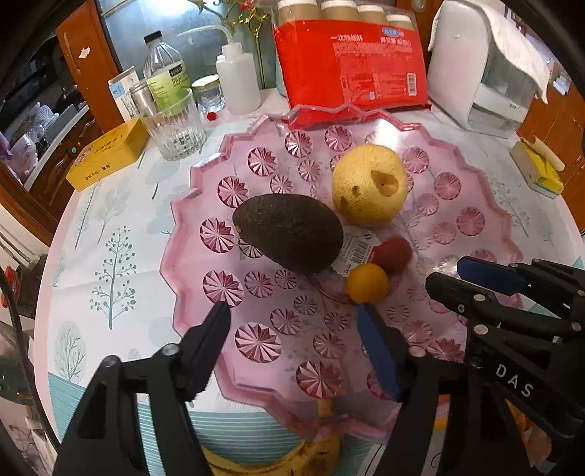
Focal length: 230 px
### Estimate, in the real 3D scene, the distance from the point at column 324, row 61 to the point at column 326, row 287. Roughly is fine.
27 centimeters.

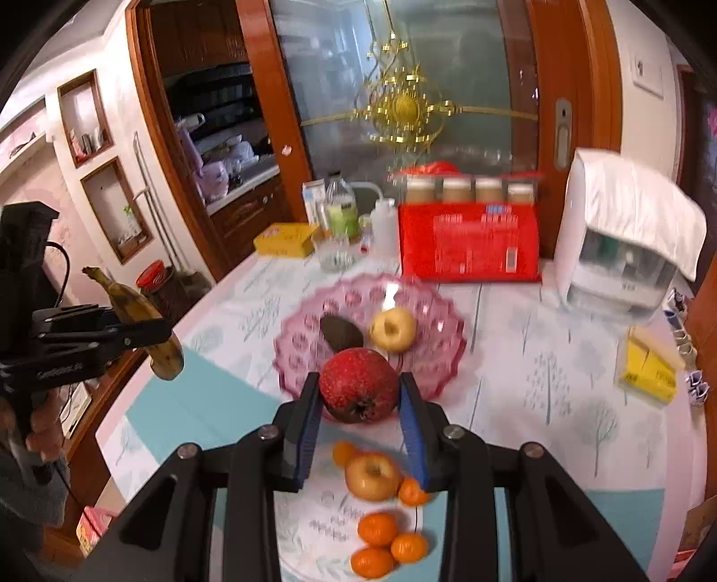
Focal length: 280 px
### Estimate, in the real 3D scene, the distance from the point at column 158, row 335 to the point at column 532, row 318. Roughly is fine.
53 centimeters.

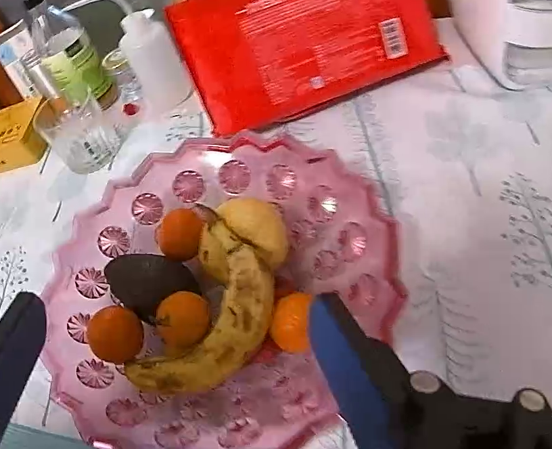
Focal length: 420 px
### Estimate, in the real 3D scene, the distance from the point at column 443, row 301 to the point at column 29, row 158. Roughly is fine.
53 centimeters.

